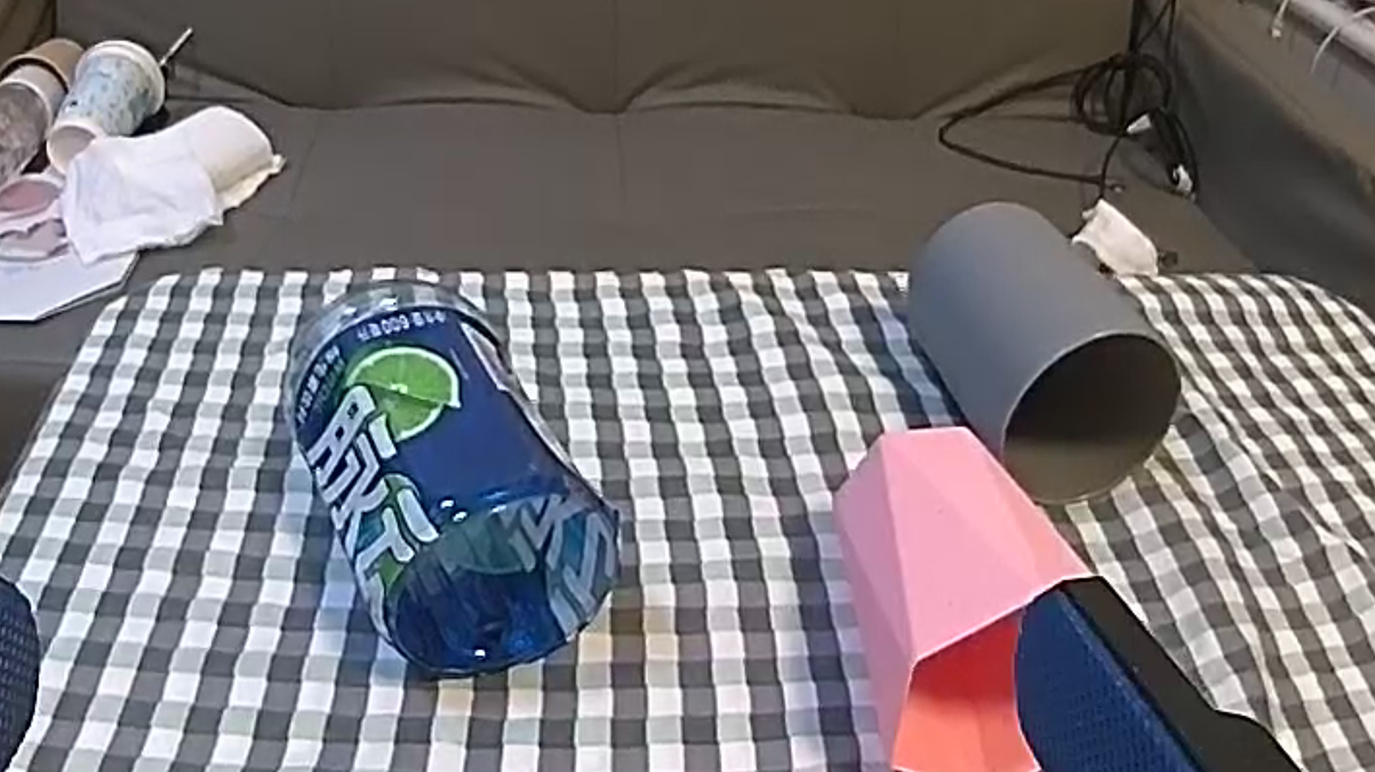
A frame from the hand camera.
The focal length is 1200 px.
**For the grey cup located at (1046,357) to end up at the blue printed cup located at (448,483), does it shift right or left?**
left

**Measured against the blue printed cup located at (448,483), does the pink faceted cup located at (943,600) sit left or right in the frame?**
right

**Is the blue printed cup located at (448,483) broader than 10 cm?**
no

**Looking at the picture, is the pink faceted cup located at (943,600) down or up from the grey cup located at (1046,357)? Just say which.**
down

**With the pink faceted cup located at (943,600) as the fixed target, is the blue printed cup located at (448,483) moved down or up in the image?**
down

